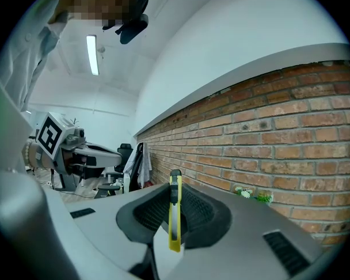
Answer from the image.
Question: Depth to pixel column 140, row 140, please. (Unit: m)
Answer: 2.262 metres

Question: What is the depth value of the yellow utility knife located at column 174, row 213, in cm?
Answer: 9.2 centimetres

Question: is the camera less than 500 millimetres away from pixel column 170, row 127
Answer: no

